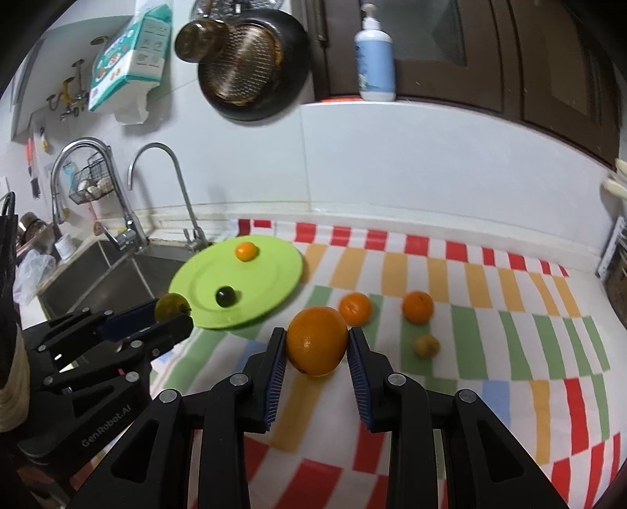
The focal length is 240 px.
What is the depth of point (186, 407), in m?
0.062
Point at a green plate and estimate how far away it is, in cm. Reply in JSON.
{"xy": [262, 281], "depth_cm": 35.7}
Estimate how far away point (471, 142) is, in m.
0.287
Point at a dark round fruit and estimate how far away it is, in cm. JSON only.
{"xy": [225, 296], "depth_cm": 30.8}
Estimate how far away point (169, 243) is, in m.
0.536
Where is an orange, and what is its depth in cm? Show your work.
Position in the image: (316, 333)
Endpoints: (316, 306), (316, 376)
Apparent size = 376 - 306 = 70 px
Actual size ≈ 3.3 cm
Depth = focal length · actual size / apparent size = 240 · 3.3 / 70 = 11.3 cm
